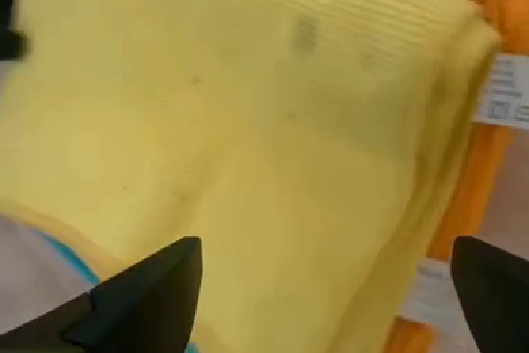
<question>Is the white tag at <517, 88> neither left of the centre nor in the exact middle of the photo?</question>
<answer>Yes</answer>
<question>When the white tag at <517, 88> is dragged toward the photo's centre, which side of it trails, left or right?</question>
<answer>Right</answer>
